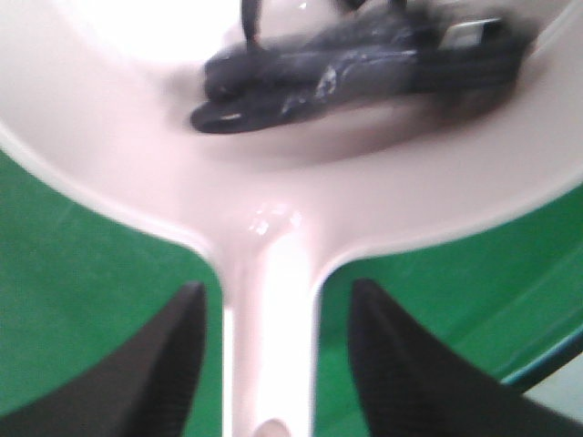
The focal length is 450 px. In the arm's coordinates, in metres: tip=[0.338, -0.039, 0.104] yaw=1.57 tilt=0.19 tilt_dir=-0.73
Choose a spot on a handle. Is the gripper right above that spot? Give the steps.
Handle: pixel (268, 345)
Where the gripper would land: (278, 310)
Gap right in the image ≈ -0.002 m
Gap up in the image ≈ -0.007 m
Image right, in the arm's axes = (cos(yaw), sin(yaw)) = (cos(1.57), sin(1.57)) = (0.001, 1.000)
Image up, in the arm's axes = (-sin(yaw), cos(yaw)) = (-1.000, 0.001)
Move = gap right × image right + gap up × image up = -0.002 × (0.001, 1.000) + (-0.007) × (-1.000, 0.001) = (0.007, -0.002) m
Target = tip + move = (0.338, -0.039) + (0.007, -0.002) = (0.345, -0.041) m
Distance to move = √(0.007² + (-0.002)²) = 0.007 m
Lined up (within 0.02 m)? 0.007 < 0.02, so yes
